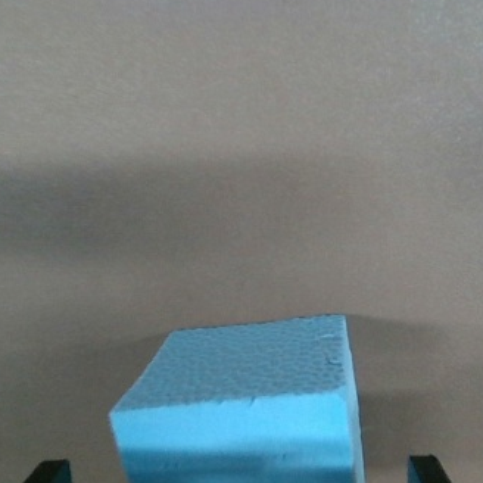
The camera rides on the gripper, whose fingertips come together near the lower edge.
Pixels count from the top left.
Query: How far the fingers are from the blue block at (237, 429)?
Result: Approximately 3.9 centimetres.
